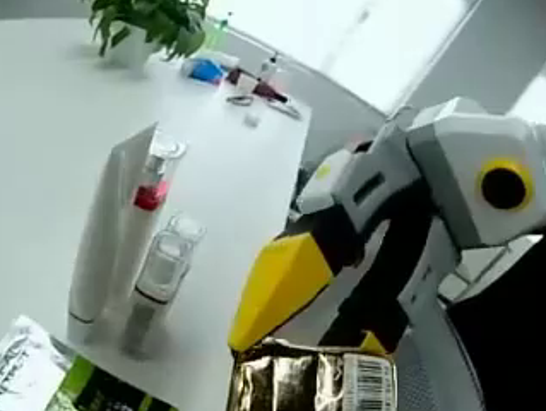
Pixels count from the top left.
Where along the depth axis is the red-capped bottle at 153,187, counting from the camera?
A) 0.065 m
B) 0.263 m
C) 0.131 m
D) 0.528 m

B) 0.263 m

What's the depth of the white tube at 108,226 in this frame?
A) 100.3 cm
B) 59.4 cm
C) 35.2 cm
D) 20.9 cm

D) 20.9 cm

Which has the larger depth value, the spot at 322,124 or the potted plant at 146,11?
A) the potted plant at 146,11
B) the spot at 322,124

B) the spot at 322,124

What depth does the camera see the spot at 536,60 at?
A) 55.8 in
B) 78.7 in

B) 78.7 in

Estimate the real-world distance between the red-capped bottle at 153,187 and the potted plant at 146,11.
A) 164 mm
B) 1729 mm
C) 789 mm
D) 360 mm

C) 789 mm

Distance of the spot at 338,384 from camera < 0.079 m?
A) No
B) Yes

A) No

